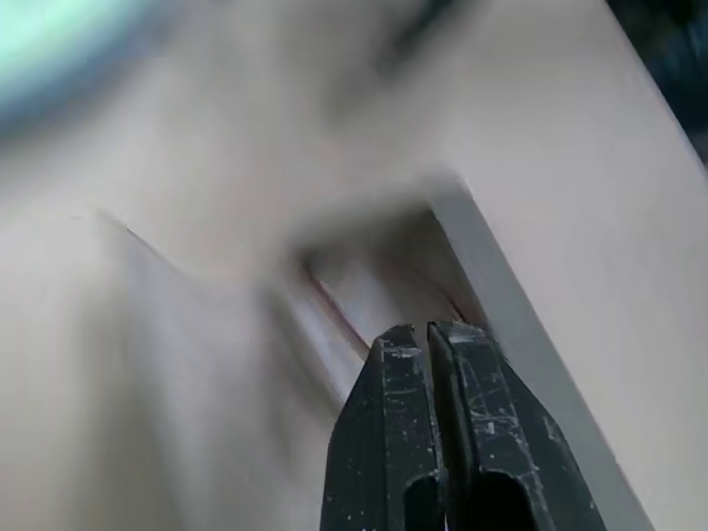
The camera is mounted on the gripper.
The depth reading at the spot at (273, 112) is 21cm.
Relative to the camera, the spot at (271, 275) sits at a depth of 18cm.
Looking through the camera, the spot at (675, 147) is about 21cm away.
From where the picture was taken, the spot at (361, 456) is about 6cm away.
